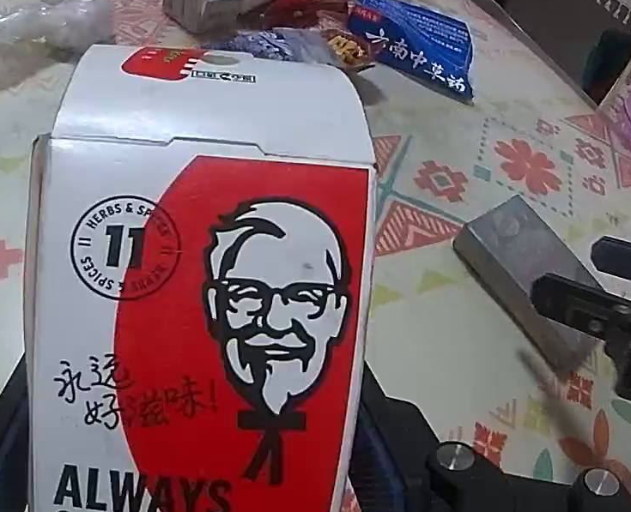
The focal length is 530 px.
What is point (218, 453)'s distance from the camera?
0.264ft

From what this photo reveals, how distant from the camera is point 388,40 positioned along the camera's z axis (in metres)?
0.362

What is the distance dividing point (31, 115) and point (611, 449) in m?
0.358

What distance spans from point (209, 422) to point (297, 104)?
0.056 m

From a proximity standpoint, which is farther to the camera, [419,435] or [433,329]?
[433,329]

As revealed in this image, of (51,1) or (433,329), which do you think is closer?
(433,329)

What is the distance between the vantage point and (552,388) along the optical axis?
0.767ft

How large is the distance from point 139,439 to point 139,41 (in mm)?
318

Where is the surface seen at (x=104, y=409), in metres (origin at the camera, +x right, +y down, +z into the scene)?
(-0.032, 0.025, 0.076)

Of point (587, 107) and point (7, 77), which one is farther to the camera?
point (587, 107)

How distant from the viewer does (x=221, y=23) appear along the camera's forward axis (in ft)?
1.130

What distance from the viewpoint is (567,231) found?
30.7 cm

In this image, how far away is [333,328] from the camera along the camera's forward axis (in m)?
0.086

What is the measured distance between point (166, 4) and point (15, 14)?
121mm

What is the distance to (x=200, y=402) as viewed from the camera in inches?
3.15

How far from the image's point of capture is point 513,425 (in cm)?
21.7

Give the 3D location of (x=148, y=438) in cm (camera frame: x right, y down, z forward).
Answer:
(-2.5, 3.0, 7.8)

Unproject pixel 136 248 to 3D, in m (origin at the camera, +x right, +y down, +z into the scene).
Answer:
(-0.027, -0.001, 0.078)

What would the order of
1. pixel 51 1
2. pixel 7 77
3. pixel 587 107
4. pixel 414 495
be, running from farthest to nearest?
pixel 587 107 > pixel 51 1 > pixel 7 77 > pixel 414 495

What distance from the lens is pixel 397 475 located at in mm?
78

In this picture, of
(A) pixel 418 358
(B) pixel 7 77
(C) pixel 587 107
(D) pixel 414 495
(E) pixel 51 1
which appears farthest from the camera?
(C) pixel 587 107

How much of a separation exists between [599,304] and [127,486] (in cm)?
18.9
